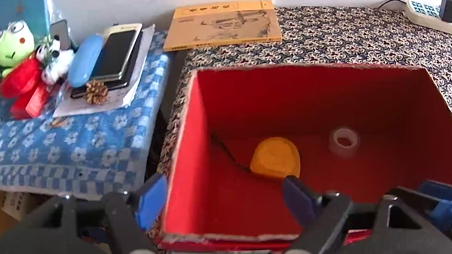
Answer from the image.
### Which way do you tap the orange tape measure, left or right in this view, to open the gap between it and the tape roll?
Left

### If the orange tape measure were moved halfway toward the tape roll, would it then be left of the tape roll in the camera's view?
Yes

